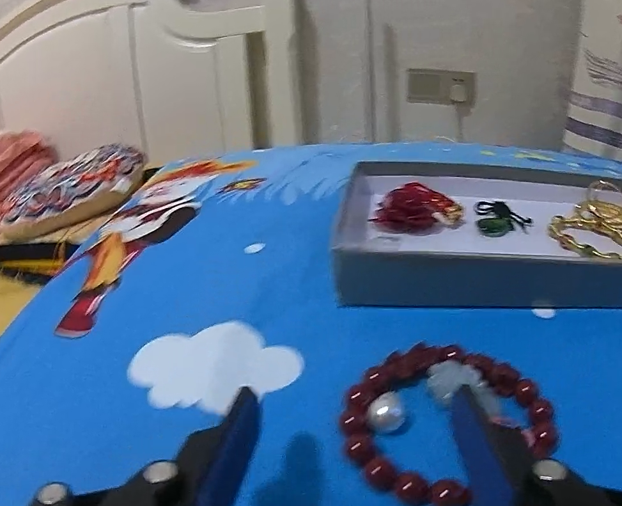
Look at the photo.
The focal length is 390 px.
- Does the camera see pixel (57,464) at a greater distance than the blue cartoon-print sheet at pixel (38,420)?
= No.
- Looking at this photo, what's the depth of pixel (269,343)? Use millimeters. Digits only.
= 186
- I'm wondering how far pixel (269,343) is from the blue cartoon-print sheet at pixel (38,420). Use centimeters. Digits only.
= 12.8
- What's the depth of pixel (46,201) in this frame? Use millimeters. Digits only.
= 623
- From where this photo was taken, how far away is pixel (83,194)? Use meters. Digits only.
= 0.645
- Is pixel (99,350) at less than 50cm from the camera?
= Yes.
